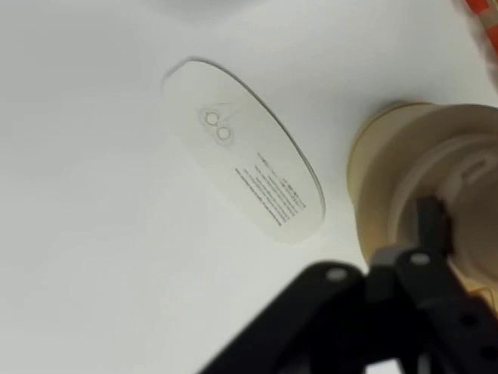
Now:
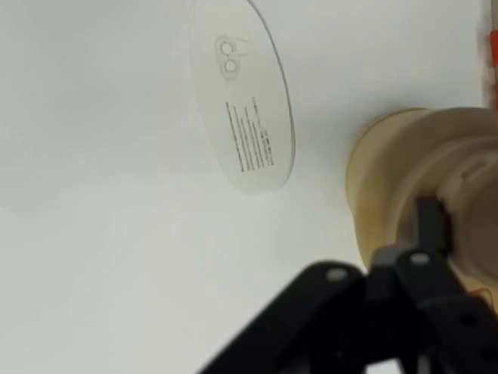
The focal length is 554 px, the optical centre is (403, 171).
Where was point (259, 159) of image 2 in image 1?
[290, 207]
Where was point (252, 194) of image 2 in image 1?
[298, 241]
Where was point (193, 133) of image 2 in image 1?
[219, 209]
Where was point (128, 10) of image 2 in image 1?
[106, 123]
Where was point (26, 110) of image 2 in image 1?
[65, 255]
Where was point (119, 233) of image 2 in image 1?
[197, 326]
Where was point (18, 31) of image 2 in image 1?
[21, 188]
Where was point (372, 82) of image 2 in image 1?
[362, 86]
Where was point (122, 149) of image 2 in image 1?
[163, 252]
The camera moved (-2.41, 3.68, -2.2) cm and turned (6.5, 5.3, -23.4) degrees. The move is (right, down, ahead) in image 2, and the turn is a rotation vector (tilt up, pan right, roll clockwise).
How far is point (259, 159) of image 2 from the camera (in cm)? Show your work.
Same point in image 1: (290, 207)
Lens distortion: small
With the camera's turn undone = (290, 207) rotated by (-6.5, -5.3, 23.4) degrees = (217, 210)
Parallax in y = 210 - 159 = 51 px
Pixels from centre = 210 - 171 = 39 px
Depth = (focal length · move down - pixels from centre · move ahead) / parallax = (554 · 3.68 - 39 · (-2.2)) / 51 = (2038.72 - (-85.8)) / 51 = 2124.52 / 51 = 41.7 cm
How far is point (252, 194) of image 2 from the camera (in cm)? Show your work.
Same point in image 1: (298, 241)
Lens distortion: small
With the camera's turn undone = (298, 241) rotated by (-6.5, -5.3, 23.4) degrees = (210, 246)
Parallax in y = 246 - 194 = 52 px
Pixels from centre = 246 - 171 = 75 px
Depth = (focal length · move down - pixels from centre · move ahead) / parallax = (554 · 3.68 - 75 · (-2.2)) / 52 = (2038.72 - (-165)) / 52 = 2203.72 / 52 = 42.4 cm
